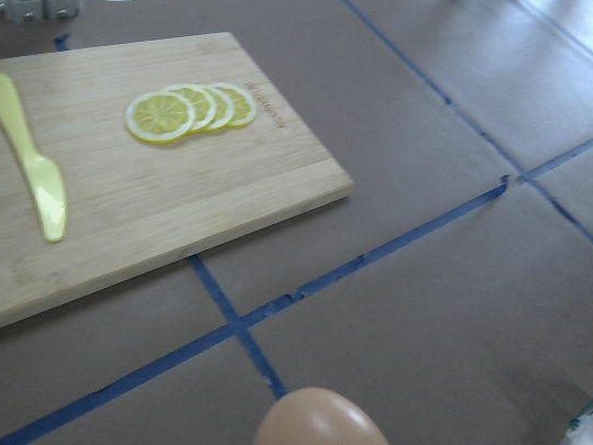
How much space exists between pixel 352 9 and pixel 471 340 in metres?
0.511

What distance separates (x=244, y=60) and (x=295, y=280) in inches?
10.32

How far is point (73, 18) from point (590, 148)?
2.132 feet

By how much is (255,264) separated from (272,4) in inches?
16.51

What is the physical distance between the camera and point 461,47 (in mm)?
755

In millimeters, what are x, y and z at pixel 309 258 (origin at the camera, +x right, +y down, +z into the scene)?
(11, 30, 425)

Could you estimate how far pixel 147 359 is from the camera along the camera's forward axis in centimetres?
33.2

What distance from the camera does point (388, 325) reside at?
406 millimetres

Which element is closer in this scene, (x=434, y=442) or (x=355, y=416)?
(x=355, y=416)

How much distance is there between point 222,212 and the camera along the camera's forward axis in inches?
15.92

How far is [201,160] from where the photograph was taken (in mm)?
431

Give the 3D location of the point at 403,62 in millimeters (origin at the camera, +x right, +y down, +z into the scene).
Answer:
(141, -213, 678)

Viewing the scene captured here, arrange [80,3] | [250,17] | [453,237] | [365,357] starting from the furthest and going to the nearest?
[250,17], [80,3], [453,237], [365,357]

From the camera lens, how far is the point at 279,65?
23.27 inches

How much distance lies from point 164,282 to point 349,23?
0.489m

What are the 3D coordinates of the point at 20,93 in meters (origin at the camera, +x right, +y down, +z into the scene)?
(-0.228, -0.106, 0.418)

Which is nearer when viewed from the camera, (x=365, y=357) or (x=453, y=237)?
(x=365, y=357)

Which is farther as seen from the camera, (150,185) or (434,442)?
(150,185)

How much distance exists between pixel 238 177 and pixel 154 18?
26.5cm

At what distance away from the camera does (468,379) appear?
1.300 ft

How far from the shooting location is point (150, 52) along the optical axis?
50.2 centimetres

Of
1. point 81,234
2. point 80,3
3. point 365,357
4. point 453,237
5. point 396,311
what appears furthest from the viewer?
point 80,3

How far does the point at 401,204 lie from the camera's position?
0.500 metres
